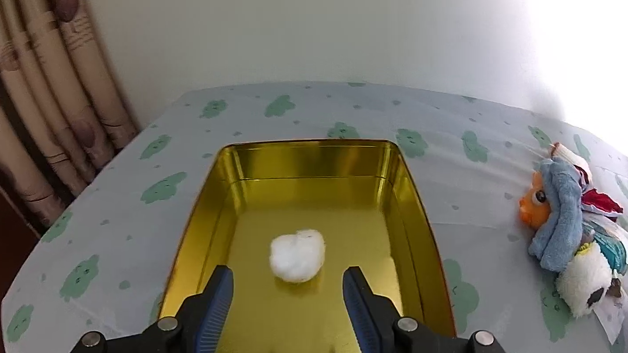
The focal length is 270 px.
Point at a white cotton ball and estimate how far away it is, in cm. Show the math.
Location: (297, 256)
Edges: (268, 264), (325, 250)
Size in pixels = √((325 - 268)² + (264 - 250)²) = 59 px
Actual size ≈ 4.2 cm
Depth = focal length · actual size / size in pixels = 270 · 4.2 / 59 = 19.2 cm
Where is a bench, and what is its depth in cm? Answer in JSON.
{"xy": [336, 106], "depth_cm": 40.0}
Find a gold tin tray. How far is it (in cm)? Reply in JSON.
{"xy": [204, 230], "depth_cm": 22.0}
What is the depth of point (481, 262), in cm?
19.3
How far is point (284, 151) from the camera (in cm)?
26.5
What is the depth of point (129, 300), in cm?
20.4
